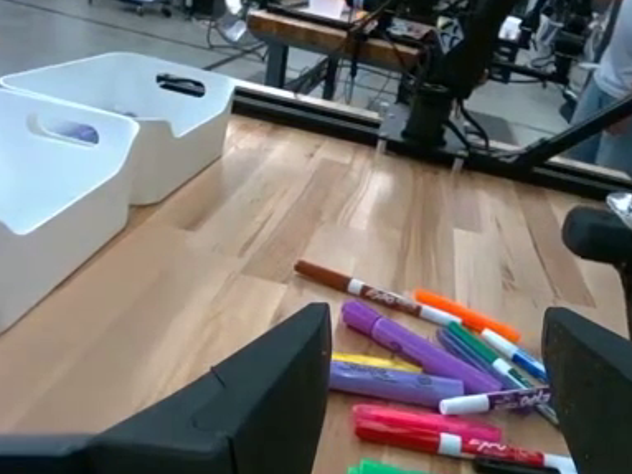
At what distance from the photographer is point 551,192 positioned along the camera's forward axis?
0.701 metres

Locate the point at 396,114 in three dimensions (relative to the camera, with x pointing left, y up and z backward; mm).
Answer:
(-123, 184, -795)

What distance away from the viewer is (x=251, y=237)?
1.560 ft

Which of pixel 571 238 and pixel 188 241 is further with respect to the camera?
pixel 188 241

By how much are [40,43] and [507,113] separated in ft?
10.527

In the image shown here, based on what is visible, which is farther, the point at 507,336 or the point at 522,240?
the point at 522,240

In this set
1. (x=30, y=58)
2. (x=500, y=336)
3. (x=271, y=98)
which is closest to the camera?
(x=500, y=336)

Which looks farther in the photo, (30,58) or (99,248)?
(30,58)

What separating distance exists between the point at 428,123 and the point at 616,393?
0.673 metres

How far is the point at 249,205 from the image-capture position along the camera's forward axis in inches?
20.79

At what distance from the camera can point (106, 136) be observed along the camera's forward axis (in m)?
0.444

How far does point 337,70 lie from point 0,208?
159.3cm

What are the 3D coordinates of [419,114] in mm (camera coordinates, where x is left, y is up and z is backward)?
(-142, 166, -713)

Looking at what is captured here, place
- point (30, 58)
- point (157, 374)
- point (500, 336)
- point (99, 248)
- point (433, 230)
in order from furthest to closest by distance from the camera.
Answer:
point (30, 58) → point (433, 230) → point (99, 248) → point (500, 336) → point (157, 374)

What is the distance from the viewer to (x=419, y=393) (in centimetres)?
31.0

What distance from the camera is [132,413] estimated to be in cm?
29.3

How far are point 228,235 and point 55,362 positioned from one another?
18.3cm

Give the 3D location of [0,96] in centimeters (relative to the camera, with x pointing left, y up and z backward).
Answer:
(23.5, 10.6, -44.3)

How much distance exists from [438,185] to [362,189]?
0.108 meters

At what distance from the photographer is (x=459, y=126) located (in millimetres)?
745

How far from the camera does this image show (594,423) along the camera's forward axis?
79 mm

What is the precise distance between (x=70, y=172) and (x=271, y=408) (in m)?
0.440

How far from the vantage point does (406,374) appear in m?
0.318
